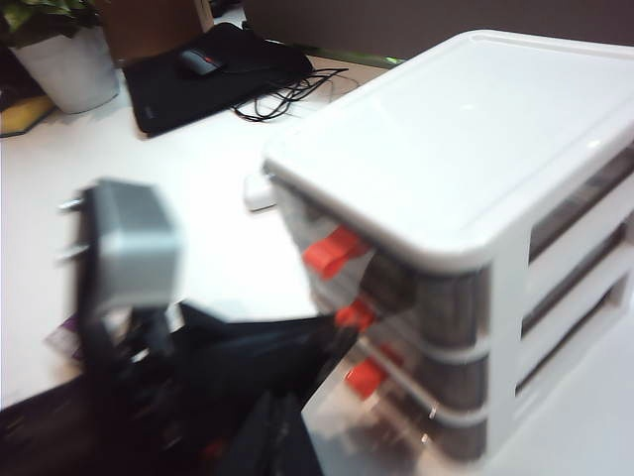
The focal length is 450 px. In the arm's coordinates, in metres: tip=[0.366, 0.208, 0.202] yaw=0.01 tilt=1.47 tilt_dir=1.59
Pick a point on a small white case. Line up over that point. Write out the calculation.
Small white case: pixel (259, 190)
Where the gripper would land: below the image
Error right in the image ≈ -0.090 m
Error up in the image ≈ 0.346 m
Image right, in the arm's axes = (cos(yaw), sin(yaw)) = (cos(0.01), sin(0.01)) = (1.000, 0.010)
Image up, in the arm's axes = (-sin(yaw), cos(yaw)) = (-0.010, 1.000)
Move = error right * image right + error up * image up = -0.090 * (1.000, 0.010) + 0.346 * (-0.010, 1.000) = (-0.093, 0.345) m
New position = tip + move = (0.366, 0.208) + (-0.093, 0.345) = (0.273, 0.553) m
Length of the move = sqrt((-0.093)^2 + 0.345^2) = 0.357 m
Lined up to begin with (within 0.02 m)? 0.357 >= 0.02, so no
